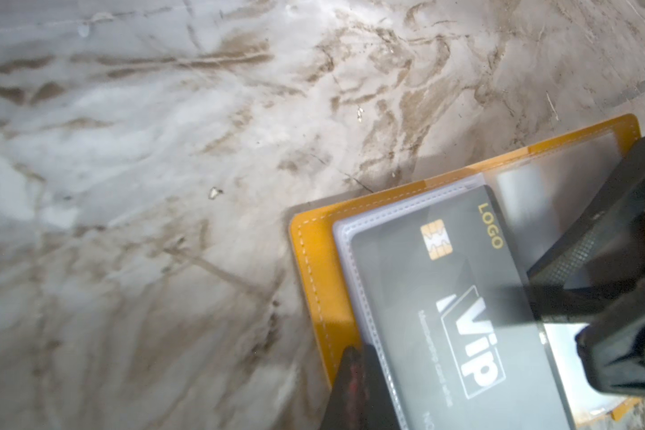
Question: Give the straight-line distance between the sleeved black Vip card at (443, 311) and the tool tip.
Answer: ~3.2 centimetres

